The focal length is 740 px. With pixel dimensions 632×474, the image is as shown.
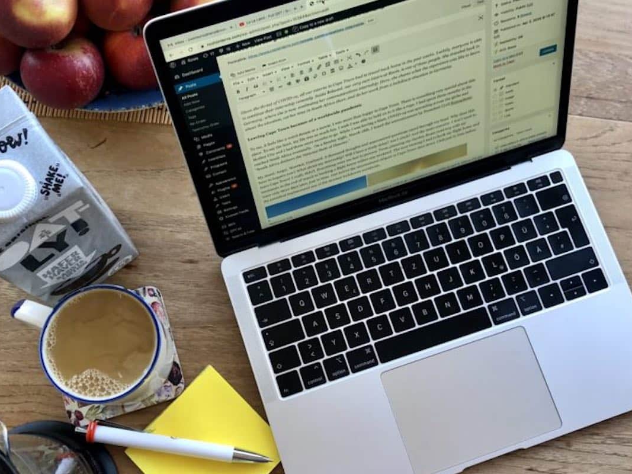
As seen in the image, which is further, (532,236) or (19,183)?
(532,236)

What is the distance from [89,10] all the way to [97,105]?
9 cm

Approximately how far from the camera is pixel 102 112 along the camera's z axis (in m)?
0.76

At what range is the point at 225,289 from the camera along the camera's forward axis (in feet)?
2.39

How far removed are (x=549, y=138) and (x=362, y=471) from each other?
1.18 feet

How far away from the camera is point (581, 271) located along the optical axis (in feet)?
2.33

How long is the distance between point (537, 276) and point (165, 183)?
375mm

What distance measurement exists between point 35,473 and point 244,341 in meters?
0.21

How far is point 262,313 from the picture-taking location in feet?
2.26

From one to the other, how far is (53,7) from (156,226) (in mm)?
226

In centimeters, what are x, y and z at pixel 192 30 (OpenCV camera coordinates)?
(-9, -15, 54)

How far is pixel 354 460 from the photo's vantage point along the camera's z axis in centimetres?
67

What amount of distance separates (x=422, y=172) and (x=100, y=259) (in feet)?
1.01

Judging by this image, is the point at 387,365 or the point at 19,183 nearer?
the point at 19,183

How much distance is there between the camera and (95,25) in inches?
27.0

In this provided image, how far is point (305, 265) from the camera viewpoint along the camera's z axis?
2.29 ft

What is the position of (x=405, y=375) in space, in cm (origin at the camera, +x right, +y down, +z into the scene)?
(8, 13, 69)

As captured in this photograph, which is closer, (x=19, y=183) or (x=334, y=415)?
(x=19, y=183)

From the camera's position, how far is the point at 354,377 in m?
0.68

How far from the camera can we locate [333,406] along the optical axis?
68 centimetres

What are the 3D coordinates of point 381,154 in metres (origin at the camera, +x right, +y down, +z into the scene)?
(0.06, -0.07, 0.67)
